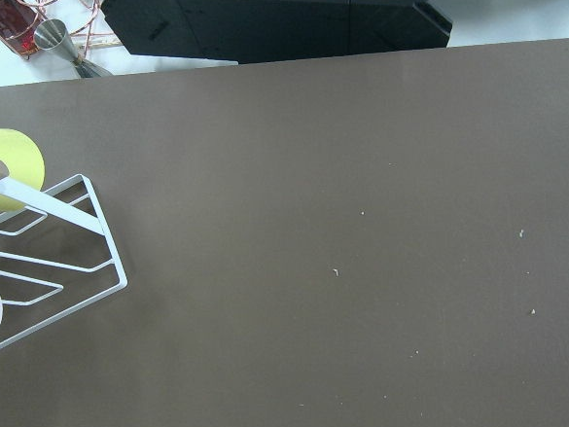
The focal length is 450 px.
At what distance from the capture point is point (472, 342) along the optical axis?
1.331 feet

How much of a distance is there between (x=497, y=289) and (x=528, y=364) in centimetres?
6.8

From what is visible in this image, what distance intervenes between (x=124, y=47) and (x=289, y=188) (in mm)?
371

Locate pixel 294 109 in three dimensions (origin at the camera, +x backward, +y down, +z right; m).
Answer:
(-0.483, -0.111, 0.010)

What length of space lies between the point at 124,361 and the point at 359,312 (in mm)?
230

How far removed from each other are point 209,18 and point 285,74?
110 mm

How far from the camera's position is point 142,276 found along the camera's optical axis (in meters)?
0.456

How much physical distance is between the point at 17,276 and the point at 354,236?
30.3cm

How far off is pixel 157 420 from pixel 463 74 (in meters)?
0.457

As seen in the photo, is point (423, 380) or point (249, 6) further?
point (249, 6)

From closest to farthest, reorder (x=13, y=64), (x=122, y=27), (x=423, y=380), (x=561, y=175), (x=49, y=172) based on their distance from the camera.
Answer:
1. (x=423, y=380)
2. (x=561, y=175)
3. (x=49, y=172)
4. (x=122, y=27)
5. (x=13, y=64)

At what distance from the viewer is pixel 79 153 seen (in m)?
0.500

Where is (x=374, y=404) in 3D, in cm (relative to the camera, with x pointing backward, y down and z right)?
(-40.2, 16.9, 8.0)

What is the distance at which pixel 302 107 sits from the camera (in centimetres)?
48.3

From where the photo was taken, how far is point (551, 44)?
46.8 centimetres

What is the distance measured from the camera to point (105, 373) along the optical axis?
43.5cm

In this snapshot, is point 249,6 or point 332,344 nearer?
point 332,344

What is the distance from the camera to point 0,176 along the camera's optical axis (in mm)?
312

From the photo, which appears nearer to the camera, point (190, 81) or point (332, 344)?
point (332, 344)

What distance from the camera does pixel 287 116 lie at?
482mm

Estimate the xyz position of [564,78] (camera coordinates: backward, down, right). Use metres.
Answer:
(-0.458, -0.137, 0.283)

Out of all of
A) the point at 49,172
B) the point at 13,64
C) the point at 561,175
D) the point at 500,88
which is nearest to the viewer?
the point at 561,175

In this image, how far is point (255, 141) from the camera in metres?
0.479
